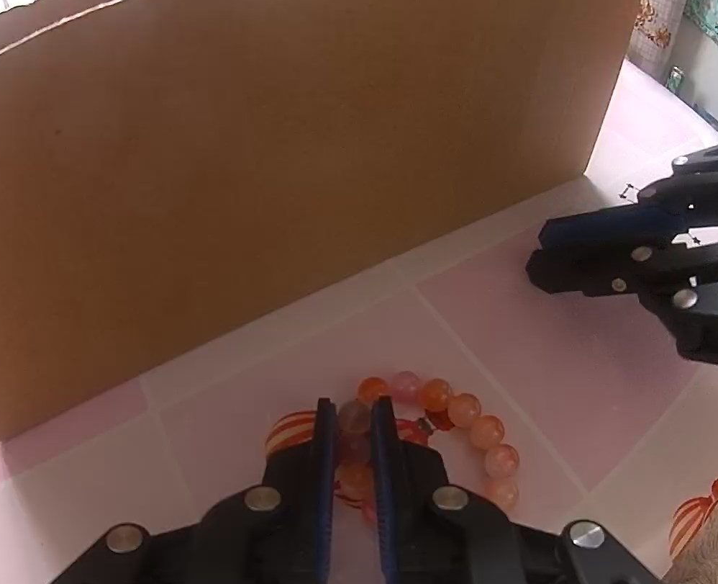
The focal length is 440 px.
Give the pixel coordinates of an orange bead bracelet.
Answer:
(480,437)

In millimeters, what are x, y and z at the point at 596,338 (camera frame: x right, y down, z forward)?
(84, 16, 139)

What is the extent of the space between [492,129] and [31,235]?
5.22 inches

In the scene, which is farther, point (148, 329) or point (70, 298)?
point (148, 329)

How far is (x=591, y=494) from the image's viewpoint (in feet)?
0.35

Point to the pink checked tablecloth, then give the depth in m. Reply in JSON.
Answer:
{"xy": [526, 343], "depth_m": 0.138}

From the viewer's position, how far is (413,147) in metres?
0.12

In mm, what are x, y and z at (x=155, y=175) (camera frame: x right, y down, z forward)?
(-42, -25, 84)

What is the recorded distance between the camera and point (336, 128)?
10.1 centimetres

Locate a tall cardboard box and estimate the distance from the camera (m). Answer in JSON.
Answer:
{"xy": [203, 149], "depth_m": 0.086}

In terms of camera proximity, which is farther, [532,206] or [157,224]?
[532,206]

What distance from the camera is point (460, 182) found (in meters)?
0.15

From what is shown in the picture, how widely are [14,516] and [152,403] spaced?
2.55 inches

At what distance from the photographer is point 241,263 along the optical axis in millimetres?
119

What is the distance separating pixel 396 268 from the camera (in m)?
0.16

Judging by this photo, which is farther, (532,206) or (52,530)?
(532,206)

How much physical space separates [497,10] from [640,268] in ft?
0.29

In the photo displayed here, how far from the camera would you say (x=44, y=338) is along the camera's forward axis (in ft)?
0.31

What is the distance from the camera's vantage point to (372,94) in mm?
99

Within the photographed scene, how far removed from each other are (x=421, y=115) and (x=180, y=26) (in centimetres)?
6.9
